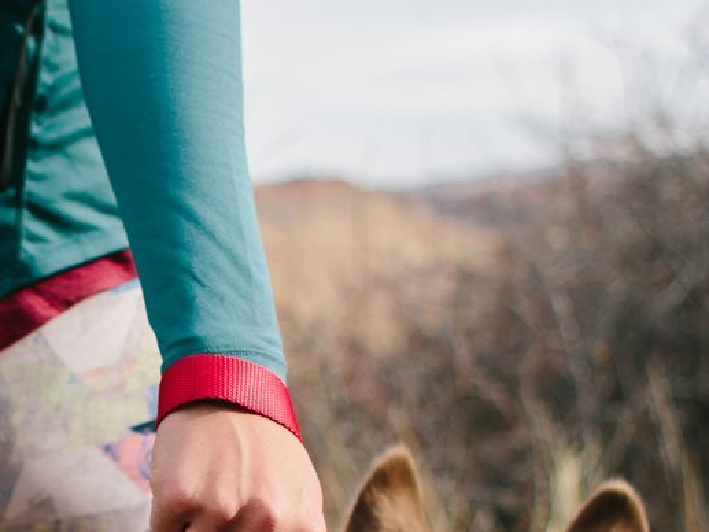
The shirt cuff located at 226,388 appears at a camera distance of 38 inches.
